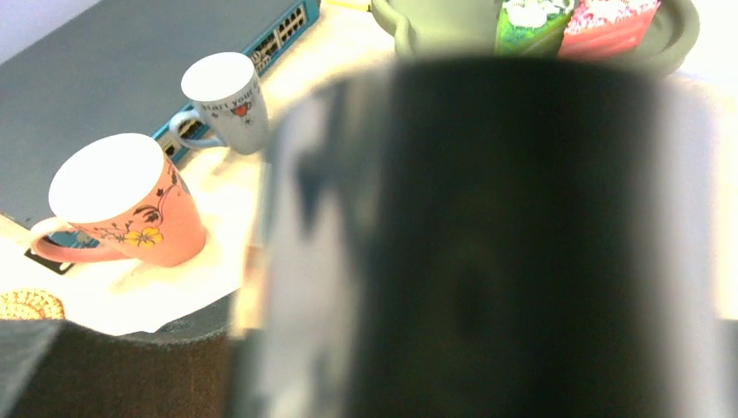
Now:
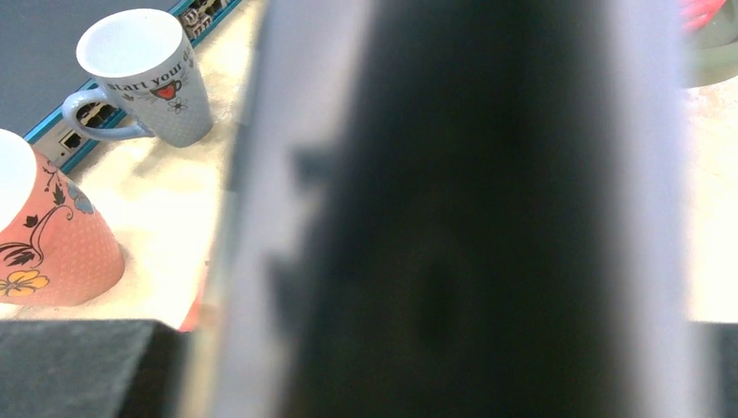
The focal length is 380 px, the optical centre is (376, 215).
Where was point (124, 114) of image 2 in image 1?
[208, 129]
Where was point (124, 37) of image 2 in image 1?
[212, 72]
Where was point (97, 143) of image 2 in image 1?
[187, 151]
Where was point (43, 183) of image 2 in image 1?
[166, 167]
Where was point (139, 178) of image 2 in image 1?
[215, 177]
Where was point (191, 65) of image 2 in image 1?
[258, 91]
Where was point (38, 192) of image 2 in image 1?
[164, 173]
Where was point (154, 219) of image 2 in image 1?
[226, 206]
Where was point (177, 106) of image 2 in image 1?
[247, 121]
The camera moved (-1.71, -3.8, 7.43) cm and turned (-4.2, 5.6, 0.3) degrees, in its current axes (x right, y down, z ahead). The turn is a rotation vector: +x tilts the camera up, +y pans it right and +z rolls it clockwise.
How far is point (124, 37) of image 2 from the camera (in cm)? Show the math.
Same point in image 1: (212, 72)
Lens distortion: small
With the camera's turn undone = (212, 72) rotated by (4.2, -5.6, -0.3) degrees = (159, 32)
Disparity in x = 159 − 124 = 35 px
Pixels from centre = 159 − 376 = -217 px
Depth = (focal length × move right − pixels from centre × move ahead) / disparity = (380 × (-1.71) − (-217) × 7.43) / 35 = (-649.8 − (-1612.31)) / 35 = 962.51 / 35 = 27.5 cm
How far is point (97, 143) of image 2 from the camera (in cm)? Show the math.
Same point in image 1: (187, 151)
Lens distortion: small
With the camera's turn undone = (187, 151) rotated by (4.2, -5.6, -0.3) degrees = (134, 119)
Disparity in x = 134 − 97 = 37 px
Pixels from centre = 134 − 376 = -242 px
Depth = (focal length × move right − pixels from centre × move ahead) / disparity = (380 × (-1.71) − (-242) × 7.43) / 37 = (-649.8 − (-1798.06)) / 37 = 1148.26 / 37 = 31.0 cm
